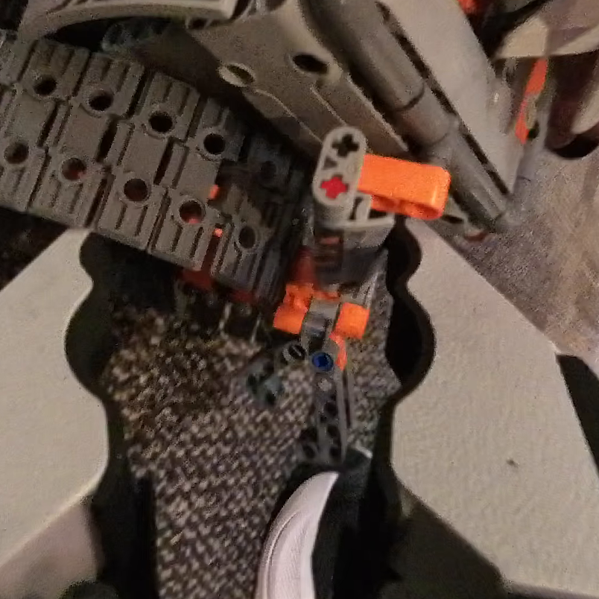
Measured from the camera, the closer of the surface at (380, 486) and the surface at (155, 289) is the surface at (380, 486).
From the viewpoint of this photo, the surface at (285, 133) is 13 cm away.
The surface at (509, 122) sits 14 cm from the camera.
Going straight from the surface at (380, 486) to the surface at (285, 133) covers 8 cm.
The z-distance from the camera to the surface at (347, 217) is 12 cm.
